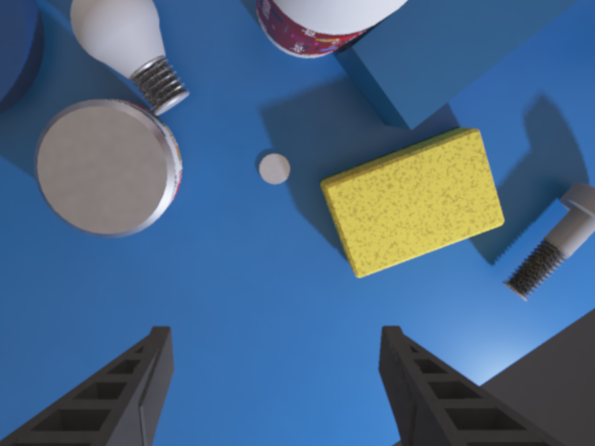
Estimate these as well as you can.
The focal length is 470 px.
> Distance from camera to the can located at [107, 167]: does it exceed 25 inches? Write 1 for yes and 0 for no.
0
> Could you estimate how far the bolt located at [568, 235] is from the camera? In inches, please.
12.6 inches.
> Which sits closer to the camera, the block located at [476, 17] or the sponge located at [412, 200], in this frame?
The block.
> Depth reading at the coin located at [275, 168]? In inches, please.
12.5 inches.
